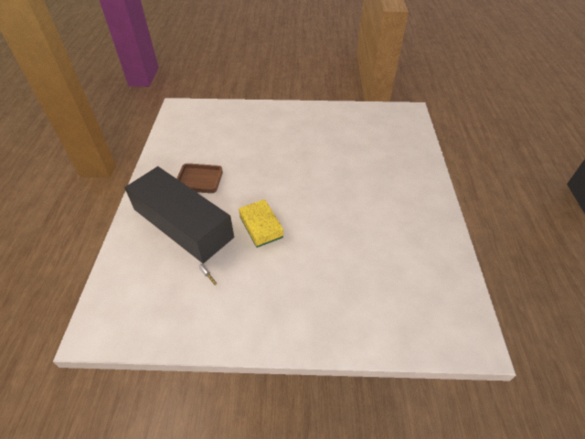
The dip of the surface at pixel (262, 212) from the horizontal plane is 0°.
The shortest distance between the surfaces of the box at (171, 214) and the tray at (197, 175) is 0.014 m.
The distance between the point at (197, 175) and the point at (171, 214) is 0.203 m.
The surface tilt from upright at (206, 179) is 90°.
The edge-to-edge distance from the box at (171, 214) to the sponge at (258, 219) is 0.031 m.
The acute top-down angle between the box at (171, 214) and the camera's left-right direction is 40°.
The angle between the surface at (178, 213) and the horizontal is 0°.
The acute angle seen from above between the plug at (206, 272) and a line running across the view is 51°.
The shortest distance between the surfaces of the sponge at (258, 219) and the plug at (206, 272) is 0.108 m.
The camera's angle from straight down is 41°.
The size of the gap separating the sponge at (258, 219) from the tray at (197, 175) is 0.100 m.
